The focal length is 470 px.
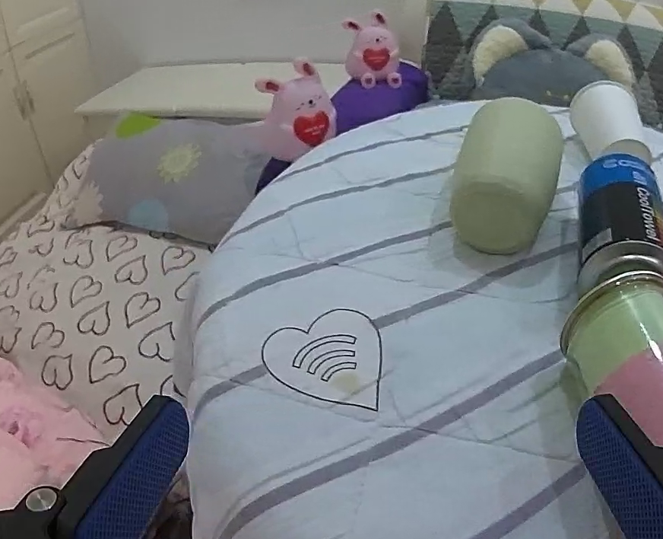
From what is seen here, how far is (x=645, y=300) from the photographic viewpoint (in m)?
0.18

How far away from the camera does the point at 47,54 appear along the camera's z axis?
4.775 feet

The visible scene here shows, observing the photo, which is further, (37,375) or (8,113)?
(8,113)

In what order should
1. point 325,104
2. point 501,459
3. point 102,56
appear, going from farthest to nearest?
1. point 102,56
2. point 325,104
3. point 501,459

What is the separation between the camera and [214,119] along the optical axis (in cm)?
117.8

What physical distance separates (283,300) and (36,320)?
0.88 metres

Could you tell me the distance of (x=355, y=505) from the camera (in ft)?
0.59

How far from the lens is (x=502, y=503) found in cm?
17.3

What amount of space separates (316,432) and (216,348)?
80 millimetres

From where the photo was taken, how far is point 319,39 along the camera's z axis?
1320 millimetres

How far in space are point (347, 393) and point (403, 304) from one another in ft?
0.22

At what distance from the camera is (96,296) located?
36.41 inches

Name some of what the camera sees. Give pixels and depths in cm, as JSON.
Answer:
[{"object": "green cup", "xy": [505, 182], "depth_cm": 26.1}, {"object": "blue-and-black spray can", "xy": [618, 212], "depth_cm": 23.3}, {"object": "pale striped quilt", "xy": [390, 524], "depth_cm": 17.3}]

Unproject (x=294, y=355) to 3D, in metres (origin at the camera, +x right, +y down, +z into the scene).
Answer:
(-0.020, 0.045, 0.243)

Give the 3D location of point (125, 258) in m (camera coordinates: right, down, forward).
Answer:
(-0.479, -0.024, 1.011)

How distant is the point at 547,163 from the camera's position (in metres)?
0.28

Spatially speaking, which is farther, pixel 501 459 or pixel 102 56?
pixel 102 56

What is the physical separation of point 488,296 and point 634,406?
12.4 centimetres
